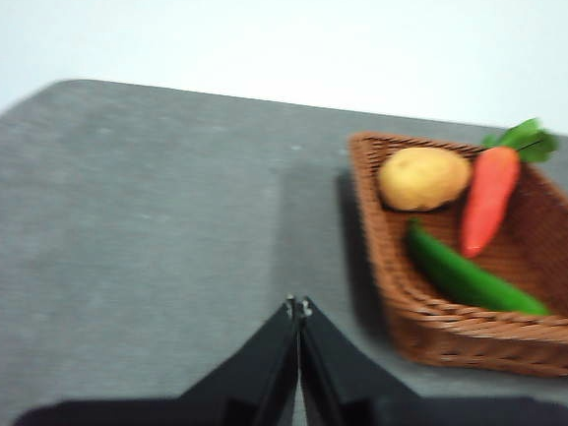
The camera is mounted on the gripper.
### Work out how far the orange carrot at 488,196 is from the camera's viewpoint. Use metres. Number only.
0.405

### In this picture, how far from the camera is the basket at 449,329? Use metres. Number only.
0.231

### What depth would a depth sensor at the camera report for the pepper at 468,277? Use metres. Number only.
0.309

